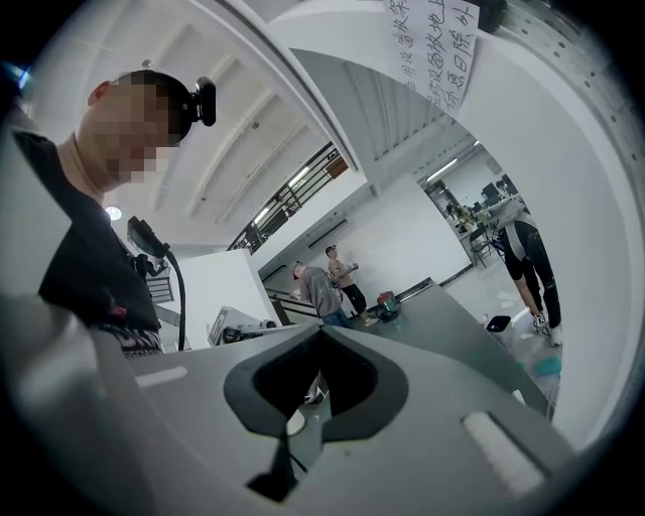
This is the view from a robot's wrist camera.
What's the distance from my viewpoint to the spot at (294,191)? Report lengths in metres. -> 3.33 m
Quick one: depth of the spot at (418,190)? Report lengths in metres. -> 3.18 m
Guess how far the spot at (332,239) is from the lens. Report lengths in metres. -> 4.04 m
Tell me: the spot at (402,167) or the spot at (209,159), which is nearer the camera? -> The spot at (402,167)
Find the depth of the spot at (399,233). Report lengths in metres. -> 3.39 m
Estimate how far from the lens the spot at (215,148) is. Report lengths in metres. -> 3.49 m
